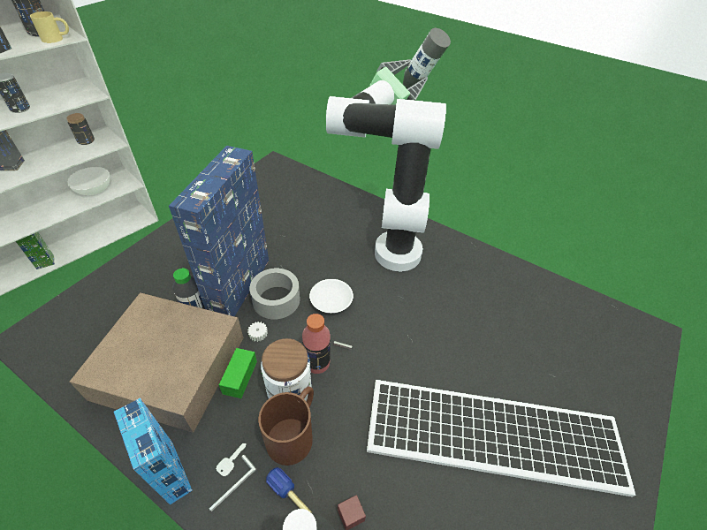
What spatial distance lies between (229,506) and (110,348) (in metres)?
0.34

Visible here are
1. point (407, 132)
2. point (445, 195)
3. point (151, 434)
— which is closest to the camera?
point (151, 434)

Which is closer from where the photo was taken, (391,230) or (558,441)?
(558,441)

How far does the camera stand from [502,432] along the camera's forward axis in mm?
739

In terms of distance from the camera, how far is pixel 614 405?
798 millimetres

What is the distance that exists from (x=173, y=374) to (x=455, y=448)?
0.49 m

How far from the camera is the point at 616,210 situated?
7.760 ft

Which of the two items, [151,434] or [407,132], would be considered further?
[407,132]

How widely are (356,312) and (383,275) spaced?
0.416 feet

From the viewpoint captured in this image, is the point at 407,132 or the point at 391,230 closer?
the point at 407,132

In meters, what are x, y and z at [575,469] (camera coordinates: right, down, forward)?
(0.365, 0.336, 0.700)

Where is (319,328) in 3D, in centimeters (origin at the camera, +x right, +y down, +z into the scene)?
(-5.8, 10.7, 72.4)

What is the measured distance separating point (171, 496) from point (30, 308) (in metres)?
1.55

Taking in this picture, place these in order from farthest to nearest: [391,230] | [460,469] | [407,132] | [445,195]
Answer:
[445,195] → [391,230] → [407,132] → [460,469]

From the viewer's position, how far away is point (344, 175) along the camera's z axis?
2.49 meters

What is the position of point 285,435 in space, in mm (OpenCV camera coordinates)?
(-118, 292, 731)

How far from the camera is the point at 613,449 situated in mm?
725

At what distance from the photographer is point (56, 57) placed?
65.64 inches

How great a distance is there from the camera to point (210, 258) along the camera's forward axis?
0.74 metres

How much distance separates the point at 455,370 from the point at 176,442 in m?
0.52

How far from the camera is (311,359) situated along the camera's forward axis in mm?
781

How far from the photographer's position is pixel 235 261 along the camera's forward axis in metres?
0.84

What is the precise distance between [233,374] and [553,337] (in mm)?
650
